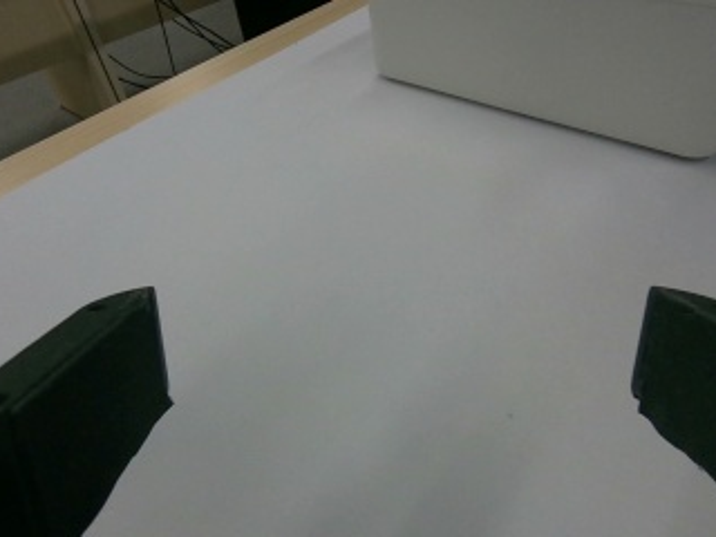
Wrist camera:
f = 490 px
**What's the spatial distance between the spot at pixel (x=603, y=133) and the white bin at (x=578, y=68)? I need it in cm.**
My estimate is 4.8 centimetres.

**Ranking the spot at pixel (x=674, y=437) and the spot at pixel (x=437, y=175) by distance from the camera, which comes out farther?**
The spot at pixel (x=437, y=175).

**Could you tell me how far apart the spot at pixel (x=153, y=130) and the spot at pixel (x=432, y=515) really are? I need it in cm.**
Roughly 35.0 centimetres.

**which one closer to camera, the spot at pixel (x=126, y=59) or the spot at pixel (x=180, y=175)?**
The spot at pixel (x=180, y=175), by the look of it.

